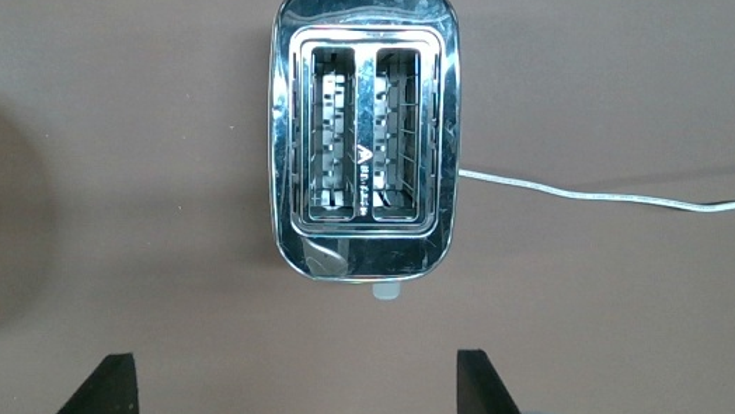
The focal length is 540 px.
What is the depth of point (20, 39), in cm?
60.0
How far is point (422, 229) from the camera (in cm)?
44.8
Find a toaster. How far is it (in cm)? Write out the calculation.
Pixel: (365, 125)
Endpoints: (268, 129), (459, 129)
Size in pixels = 459 - 268 = 191 px
Physical size ≈ 15.5 cm
Distance = focal length * physical size / size in pixels = 540 * 15.5 / 191 = 43.8 cm
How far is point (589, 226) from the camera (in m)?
0.628
